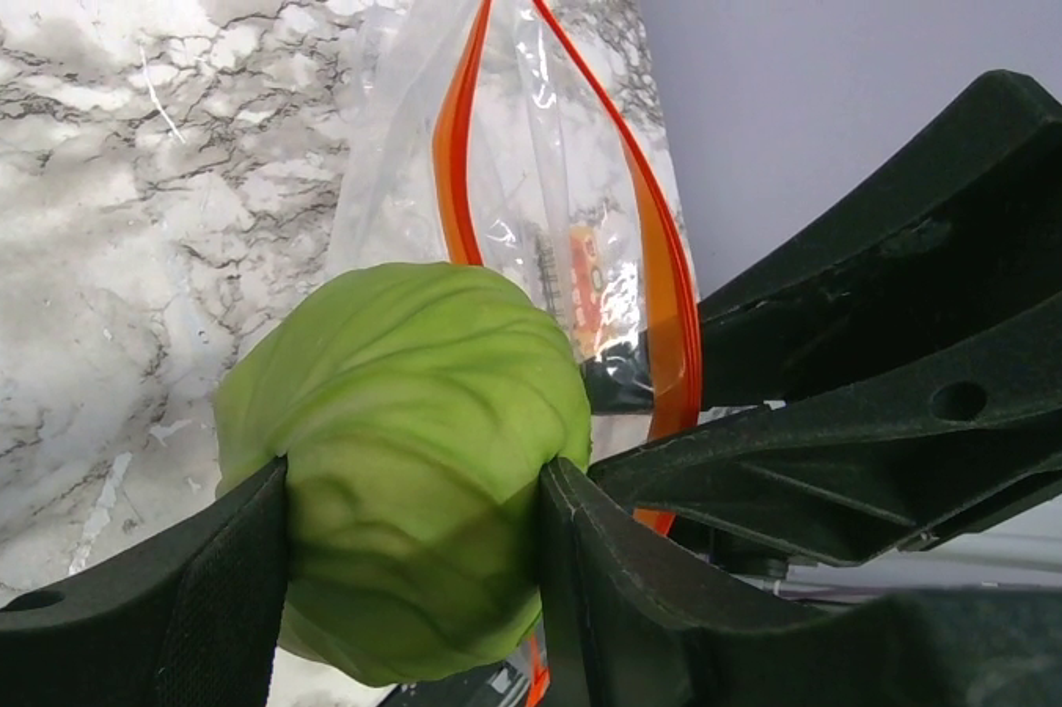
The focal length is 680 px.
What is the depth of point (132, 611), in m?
0.069
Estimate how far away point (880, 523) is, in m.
0.171
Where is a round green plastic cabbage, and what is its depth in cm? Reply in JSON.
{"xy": [407, 388], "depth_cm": 13.1}
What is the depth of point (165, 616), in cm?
7.7
